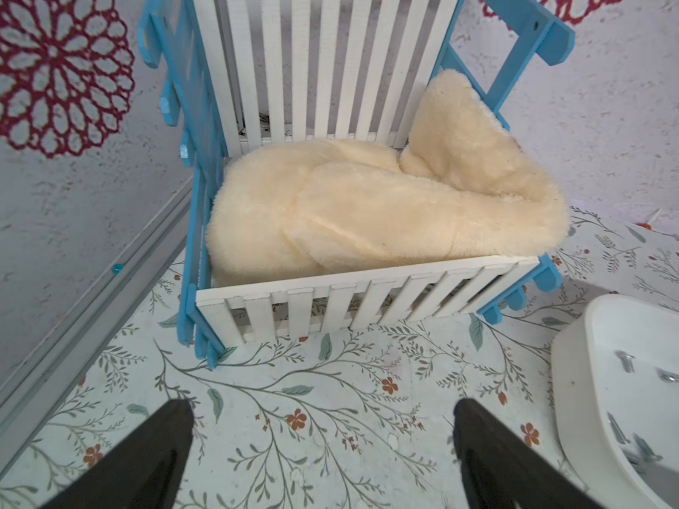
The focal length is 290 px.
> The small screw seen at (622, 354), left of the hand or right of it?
The answer is right.
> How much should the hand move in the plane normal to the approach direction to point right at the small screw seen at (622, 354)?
Move the gripper 11.5 inches to the right and 4.8 inches down.
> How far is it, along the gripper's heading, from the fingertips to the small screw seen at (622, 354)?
Close to 5.8 inches.
